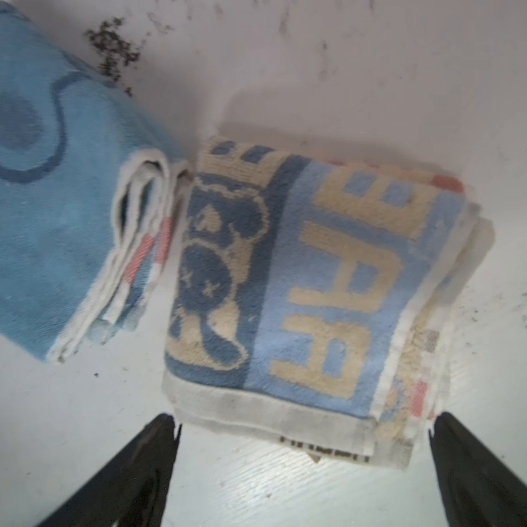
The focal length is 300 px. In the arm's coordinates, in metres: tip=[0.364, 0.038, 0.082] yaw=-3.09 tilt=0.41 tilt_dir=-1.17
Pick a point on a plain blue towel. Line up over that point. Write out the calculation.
Plain blue towel: at (7, 193)
Where the gripper would land: (320, 367)
Error right in the image ~ -0.157 m
Error up in the image ~ 0.077 m
Image right, in the arm's axes = (cos(yaw), sin(yaw)) = (cos(-3.09), sin(-3.09)) = (-0.999, -0.052)
Image up, in the arm's axes = (-sin(yaw), cos(yaw)) = (0.052, -0.999)
Move = error right * image right + error up * image up = -0.157 * (-0.999, -0.052) + 0.077 * (0.052, -0.999) = (0.161, -0.069) m
New position = tip + move = (0.364, 0.038) + (0.161, -0.069) = (0.525, -0.031) m
Length of the move = sqrt(0.161**2 + (-0.069)**2) = 0.175 m
Already lined up (within 0.02 m)? 0.175 >= 0.02, so no
